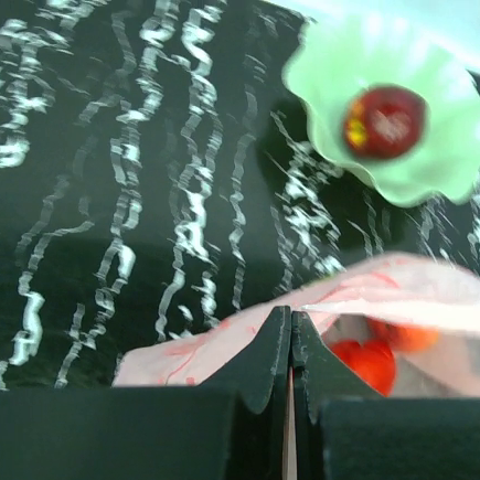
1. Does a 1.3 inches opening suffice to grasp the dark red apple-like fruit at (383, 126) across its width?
No
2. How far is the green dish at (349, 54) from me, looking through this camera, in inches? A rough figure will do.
Approximately 18 inches
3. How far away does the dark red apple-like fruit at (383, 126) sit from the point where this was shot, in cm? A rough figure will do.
Approximately 41 centimeters
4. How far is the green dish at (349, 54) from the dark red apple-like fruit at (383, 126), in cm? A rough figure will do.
Approximately 11 centimeters
